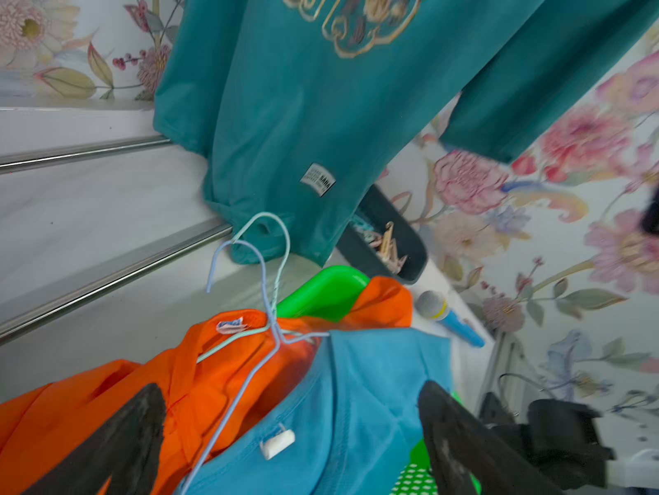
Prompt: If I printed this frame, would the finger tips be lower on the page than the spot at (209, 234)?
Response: yes

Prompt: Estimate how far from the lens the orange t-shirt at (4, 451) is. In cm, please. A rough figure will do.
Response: approx. 15 cm

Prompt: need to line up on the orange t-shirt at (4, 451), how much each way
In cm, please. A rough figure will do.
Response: left 16 cm, then down 8 cm

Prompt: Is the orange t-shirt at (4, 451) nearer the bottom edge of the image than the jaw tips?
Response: yes

